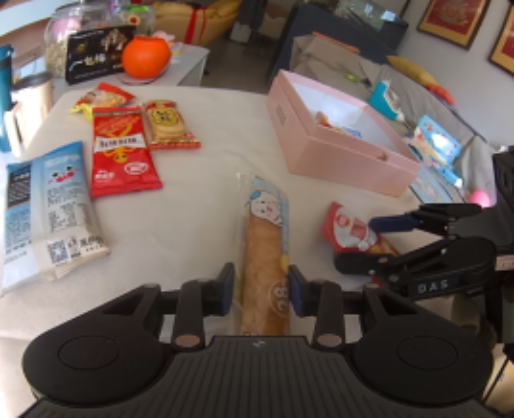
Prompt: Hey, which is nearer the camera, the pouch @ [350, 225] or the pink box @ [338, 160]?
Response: the pouch

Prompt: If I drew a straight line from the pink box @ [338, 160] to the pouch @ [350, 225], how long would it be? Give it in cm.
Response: 9.1 centimeters

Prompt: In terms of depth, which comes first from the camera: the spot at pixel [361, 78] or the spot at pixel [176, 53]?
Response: the spot at pixel [176, 53]

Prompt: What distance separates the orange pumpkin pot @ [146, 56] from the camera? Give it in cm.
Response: 51.1 centimeters

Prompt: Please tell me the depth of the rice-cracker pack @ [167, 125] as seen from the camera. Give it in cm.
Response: 22.2 centimeters

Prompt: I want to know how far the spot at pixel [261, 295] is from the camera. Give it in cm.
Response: 12.3 centimeters

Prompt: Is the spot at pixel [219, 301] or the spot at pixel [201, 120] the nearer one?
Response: the spot at pixel [219, 301]

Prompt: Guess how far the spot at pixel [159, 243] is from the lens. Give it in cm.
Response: 16.0 centimeters

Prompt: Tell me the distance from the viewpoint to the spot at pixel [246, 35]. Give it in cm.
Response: 318.7 centimeters

